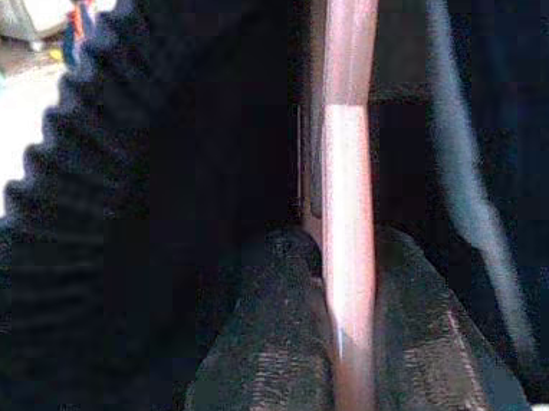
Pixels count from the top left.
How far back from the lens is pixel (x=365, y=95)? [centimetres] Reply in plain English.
Somewhere near 8.2 cm.
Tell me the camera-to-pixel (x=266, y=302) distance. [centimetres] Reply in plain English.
Pixel (x=266, y=302) sits about 7.0 cm away.
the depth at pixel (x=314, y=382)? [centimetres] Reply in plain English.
It's about 6.0 cm away.
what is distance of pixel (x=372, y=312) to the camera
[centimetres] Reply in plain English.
It's 7.1 cm away.
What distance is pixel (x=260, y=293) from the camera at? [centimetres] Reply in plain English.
About 7.2 cm from the camera.
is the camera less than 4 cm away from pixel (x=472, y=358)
no
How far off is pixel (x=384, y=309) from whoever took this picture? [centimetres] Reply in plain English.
Maybe 6.9 cm.
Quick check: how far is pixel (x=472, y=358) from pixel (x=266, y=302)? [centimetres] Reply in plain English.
Looks like 2.4 cm.
